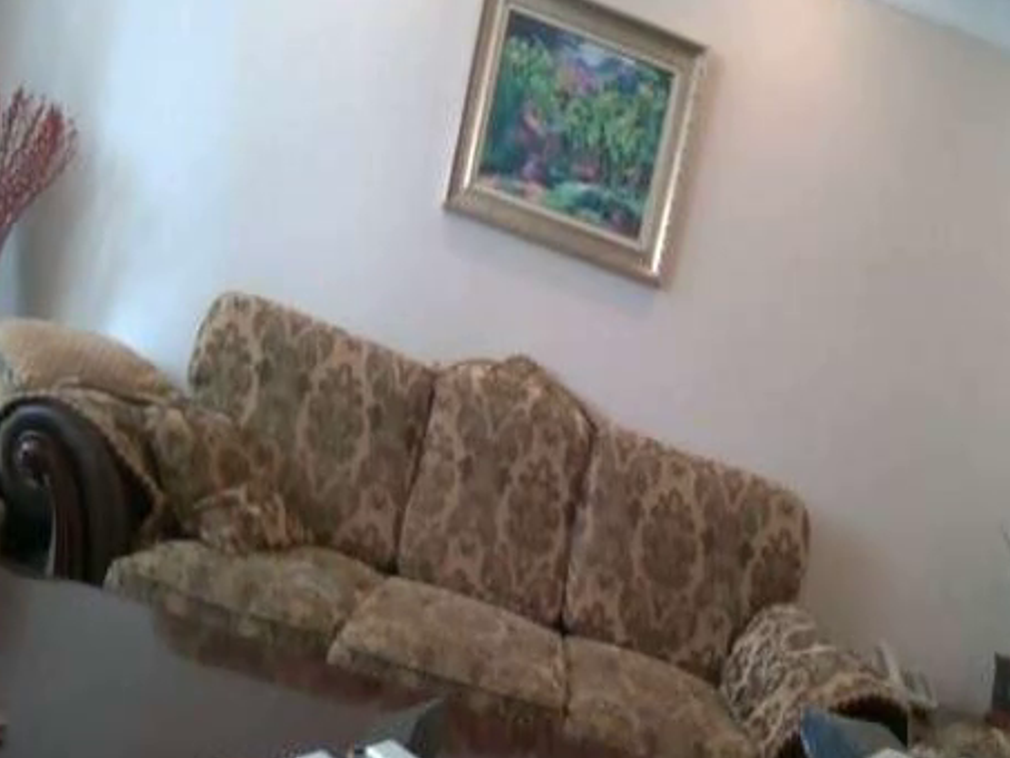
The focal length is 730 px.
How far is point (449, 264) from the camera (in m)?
2.578
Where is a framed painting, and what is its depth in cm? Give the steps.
Location: (571, 159)
Edge pixels: (467, 103), (686, 146)
Apparent size = sqrt((686 - 467)^2 + (146 - 103)^2) = 223 px
Physical size ≈ 77.9 cm
Depth = focal length * physical size / apparent size = 730 * 77.9 / 223 = 255.0 cm
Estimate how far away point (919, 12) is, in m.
2.602
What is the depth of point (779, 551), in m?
2.351
